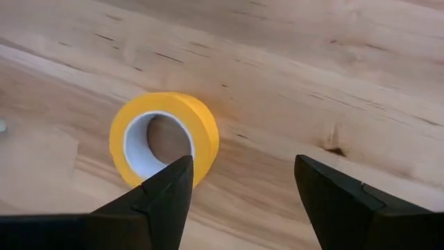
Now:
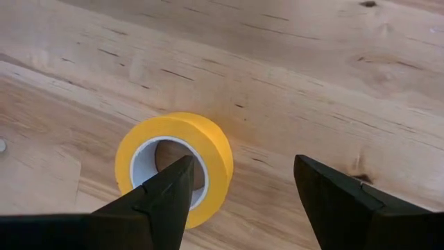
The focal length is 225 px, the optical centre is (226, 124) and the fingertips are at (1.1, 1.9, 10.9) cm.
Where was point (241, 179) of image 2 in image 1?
[224, 153]
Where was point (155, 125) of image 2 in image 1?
[146, 100]
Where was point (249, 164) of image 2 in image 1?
[233, 139]
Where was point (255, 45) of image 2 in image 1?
[240, 30]
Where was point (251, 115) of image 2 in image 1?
[236, 94]
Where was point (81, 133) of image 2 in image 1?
[78, 113]
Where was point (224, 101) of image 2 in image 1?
[211, 81]
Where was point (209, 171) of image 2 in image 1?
[194, 143]
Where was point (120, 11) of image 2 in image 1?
out of view
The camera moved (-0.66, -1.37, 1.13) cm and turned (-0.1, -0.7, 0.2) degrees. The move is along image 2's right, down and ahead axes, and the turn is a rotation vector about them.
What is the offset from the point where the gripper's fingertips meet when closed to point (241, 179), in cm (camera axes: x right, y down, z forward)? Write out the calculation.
Match in image 1: (224, 153)
Lens distortion: small
Corrected for the turn = (224, 153) rotated by (0.1, 0.7, -0.2) degrees = (227, 153)
Disparity in y = 153 − 179 = -26 px
Pixels from centre = 153 − 124 = 29 px
Depth = (focal length × move down − pixels from centre × move ahead) ÷ disparity = (225 × (-1.37) − 29 × 1.13) ÷ (-26) = (-308.25 − 32.77) ÷ (-26) = -341.02 ÷ (-26) = 13.1 cm
Right of the camera = (x − centre x) × depth ÷ focal length = (241 − 226) × 13.1 ÷ 225 = 0.9 cm
Down from the camera = (y − centre y) × depth ÷ focal length = (179 − 124) × 13.1 ÷ 225 = 3.2 cm
Offset = (right, down, depth) − fingertips = (0.9, 3.2, 13.1) − (1.1, 1.9, 10.9) = (-0.2, 1.3, 2.2) cm
Between the fingers? no
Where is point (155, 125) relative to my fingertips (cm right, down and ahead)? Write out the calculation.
Match in image 1: (146, 100)
Lens distortion: small
Corrected for the turn = (146, 100) rotated by (0.1, 0.7, -0.2) degrees = (149, 100)
Disparity in y = 100 − 125 = -25 px
Pixels from centre = 100 − 124 = -24 px
Depth = (focal length × move down − pixels from centre × move ahead) ÷ disparity = (225 × (-1.37) − (-24) × 1.13) ÷ (-25) = (-308.25 − (-27.12)) ÷ (-25) = -281.13 ÷ (-25) = 11.2 cm
Right of the camera = (x − centre x) × depth ÷ focal length = (155 − 226) × 11.2 ÷ 225 = -3.5 cm
Down from the camera = (y − centre y) × depth ÷ focal length = (125 − 124) × 11.2 ÷ 225 = 0.0 cm
Offset = (right, down, depth) − fingertips = (-3.5, 0.0, 11.2) − (1.1, 1.9, 10.9) = (-4.6, -1.9, 0.3) cm
Between the fingers? maybe
